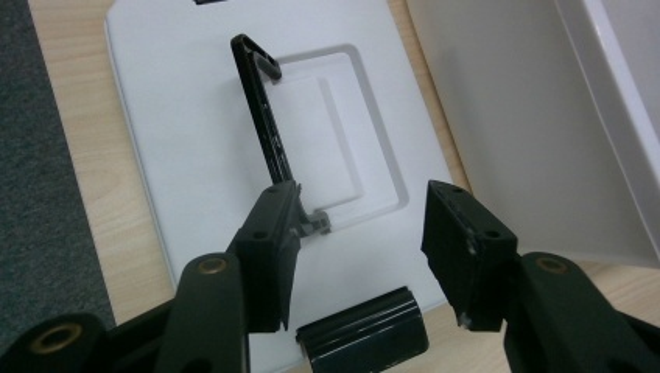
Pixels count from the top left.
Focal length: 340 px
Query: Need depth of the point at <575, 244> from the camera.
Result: 16.7 centimeters
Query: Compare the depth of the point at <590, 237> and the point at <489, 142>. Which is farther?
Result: the point at <489, 142>
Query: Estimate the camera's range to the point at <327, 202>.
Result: 19.9 centimeters
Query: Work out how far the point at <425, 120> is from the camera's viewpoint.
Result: 21.6 centimeters
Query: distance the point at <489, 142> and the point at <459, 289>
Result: 15.0 centimeters
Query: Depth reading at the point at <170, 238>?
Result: 18.1 centimeters
